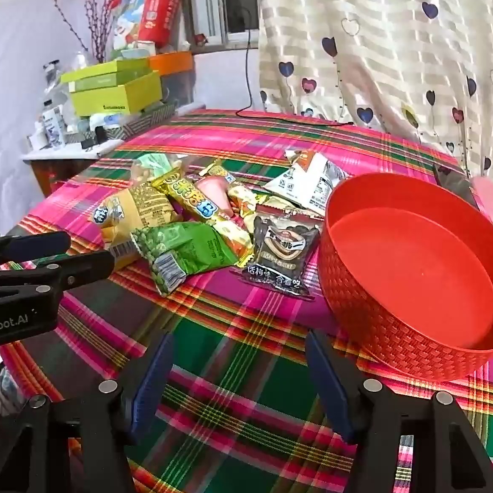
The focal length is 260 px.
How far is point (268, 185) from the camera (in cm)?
28.0
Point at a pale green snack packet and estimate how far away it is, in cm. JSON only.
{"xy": [176, 250], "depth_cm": 21.7}
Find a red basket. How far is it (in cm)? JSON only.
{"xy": [386, 336], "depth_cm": 14.0}
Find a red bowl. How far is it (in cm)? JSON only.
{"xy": [423, 282], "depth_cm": 20.0}
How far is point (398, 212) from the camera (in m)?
0.269
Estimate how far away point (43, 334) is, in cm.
19.1
